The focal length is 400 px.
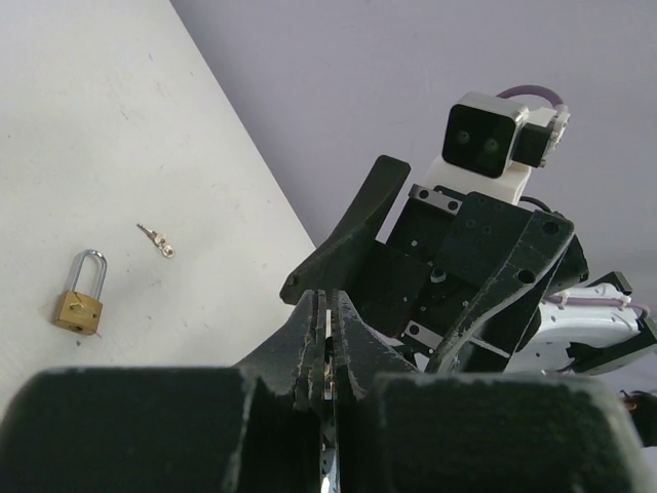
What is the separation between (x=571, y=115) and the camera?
2.139 feet

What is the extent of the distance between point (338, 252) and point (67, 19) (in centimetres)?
45.4

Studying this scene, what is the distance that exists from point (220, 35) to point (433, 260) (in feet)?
2.210

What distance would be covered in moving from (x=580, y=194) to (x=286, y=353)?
0.761 meters

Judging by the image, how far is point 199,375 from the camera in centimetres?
3.4

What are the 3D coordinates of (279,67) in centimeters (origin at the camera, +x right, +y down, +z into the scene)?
(-8.8, -32.9, 71.9)

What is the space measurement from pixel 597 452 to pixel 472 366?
192 mm

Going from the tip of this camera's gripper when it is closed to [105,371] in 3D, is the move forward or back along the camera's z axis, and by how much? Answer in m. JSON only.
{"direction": "back", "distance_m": 0.114}

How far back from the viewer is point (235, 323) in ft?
1.564

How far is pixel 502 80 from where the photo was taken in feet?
2.157

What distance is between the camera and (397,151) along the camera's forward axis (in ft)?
2.402

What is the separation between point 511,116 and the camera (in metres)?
0.226

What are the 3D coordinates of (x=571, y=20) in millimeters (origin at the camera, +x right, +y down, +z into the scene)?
(370, -352, 607)

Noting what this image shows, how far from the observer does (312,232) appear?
81.1 cm

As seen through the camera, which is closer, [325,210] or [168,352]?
[168,352]

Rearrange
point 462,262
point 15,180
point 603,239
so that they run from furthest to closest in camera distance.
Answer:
point 603,239 > point 15,180 > point 462,262

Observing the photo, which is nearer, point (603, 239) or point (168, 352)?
point (168, 352)

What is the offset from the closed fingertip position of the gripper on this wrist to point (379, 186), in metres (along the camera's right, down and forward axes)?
(0.030, -0.056, 0.092)

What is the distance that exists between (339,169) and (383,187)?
53.5 cm

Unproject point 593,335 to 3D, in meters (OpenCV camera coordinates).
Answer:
(0.285, 0.091, 0.429)

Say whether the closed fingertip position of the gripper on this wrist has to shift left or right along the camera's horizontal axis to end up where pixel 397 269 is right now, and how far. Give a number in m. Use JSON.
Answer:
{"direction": "right", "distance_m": 0.041}

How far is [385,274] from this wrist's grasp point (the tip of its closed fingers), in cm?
10.1

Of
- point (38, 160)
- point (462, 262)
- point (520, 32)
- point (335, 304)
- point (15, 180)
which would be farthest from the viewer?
point (520, 32)

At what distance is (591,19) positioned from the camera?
1.971 ft

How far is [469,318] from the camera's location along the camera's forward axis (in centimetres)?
17.4

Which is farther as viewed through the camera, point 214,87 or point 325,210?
point 325,210

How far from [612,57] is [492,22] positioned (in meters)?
0.189
